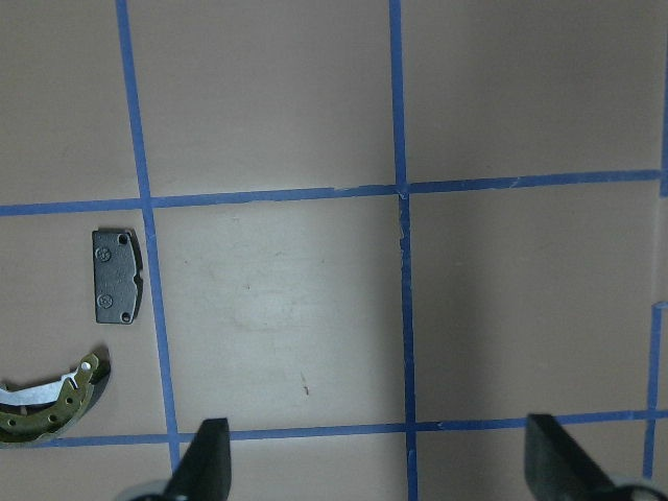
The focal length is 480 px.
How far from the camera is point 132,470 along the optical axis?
1.639 ft

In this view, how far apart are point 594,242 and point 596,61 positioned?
0.164 meters

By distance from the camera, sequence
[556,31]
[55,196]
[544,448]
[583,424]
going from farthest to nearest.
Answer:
[583,424] > [55,196] > [556,31] > [544,448]

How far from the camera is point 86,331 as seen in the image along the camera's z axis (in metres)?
0.475

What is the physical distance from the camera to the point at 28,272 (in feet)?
1.530

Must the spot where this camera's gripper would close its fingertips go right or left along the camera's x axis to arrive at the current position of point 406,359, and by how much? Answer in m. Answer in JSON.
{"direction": "right", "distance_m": 0.056}

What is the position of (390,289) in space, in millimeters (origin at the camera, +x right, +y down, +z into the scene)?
(52, 36, 466)

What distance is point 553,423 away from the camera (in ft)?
0.448

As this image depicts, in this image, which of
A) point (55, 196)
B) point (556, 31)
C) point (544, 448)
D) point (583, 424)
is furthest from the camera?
point (583, 424)

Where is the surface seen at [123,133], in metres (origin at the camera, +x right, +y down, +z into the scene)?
(-0.195, -0.109, 0.444)

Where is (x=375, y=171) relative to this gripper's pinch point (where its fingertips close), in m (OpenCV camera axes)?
(0.023, -0.132, 0.287)

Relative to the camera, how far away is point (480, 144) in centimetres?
44.2

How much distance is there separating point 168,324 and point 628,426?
471mm

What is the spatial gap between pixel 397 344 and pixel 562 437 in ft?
1.148

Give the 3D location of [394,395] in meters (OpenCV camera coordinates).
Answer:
(0.057, 0.142, 0.483)

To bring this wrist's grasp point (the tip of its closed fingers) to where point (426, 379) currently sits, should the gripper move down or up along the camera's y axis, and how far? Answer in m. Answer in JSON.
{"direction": "down", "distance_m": 0.069}

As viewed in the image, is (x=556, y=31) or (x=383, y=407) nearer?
(x=556, y=31)

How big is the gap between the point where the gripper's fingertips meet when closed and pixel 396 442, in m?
0.361

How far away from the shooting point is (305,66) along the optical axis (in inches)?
17.02

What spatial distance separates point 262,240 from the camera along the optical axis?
45.9cm

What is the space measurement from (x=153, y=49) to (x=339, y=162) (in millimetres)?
193

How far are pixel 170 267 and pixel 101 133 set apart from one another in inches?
5.43

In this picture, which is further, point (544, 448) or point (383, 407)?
point (383, 407)

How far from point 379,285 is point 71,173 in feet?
1.007

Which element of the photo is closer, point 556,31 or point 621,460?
point 556,31

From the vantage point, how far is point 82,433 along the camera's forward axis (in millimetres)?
493

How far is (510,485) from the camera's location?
1.636ft
